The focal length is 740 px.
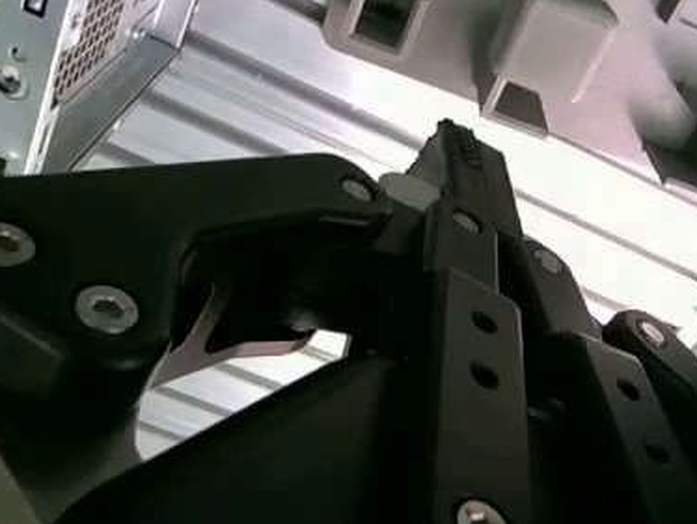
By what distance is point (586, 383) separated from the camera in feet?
0.312

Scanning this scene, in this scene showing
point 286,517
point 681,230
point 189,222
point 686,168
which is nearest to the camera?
point 286,517

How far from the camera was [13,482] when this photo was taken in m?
0.072

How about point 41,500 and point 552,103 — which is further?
point 552,103

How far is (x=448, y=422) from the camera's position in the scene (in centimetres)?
7.6

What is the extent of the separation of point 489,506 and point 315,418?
0.021 meters

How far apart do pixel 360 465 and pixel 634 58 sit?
0.311 meters

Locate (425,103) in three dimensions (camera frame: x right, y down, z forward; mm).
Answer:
(39, -80, 365)

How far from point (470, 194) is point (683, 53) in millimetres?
249

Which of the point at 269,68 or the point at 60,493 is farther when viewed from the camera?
the point at 269,68

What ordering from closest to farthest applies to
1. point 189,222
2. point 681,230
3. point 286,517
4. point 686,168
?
1. point 286,517
2. point 189,222
3. point 686,168
4. point 681,230

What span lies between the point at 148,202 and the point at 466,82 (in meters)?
0.280

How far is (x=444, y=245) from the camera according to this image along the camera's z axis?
0.371 feet

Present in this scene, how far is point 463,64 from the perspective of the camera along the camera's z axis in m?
0.346

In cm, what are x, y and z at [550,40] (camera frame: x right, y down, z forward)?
(5.6, -6.1, 19.7)

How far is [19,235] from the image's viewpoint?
82 millimetres

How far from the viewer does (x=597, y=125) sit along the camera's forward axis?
0.355 meters

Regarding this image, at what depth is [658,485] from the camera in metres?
0.079

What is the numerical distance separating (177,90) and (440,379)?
326mm

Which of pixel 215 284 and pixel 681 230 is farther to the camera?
pixel 681 230

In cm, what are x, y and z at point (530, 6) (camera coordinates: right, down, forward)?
(4.9, -6.9, 19.3)

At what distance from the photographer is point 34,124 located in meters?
0.203
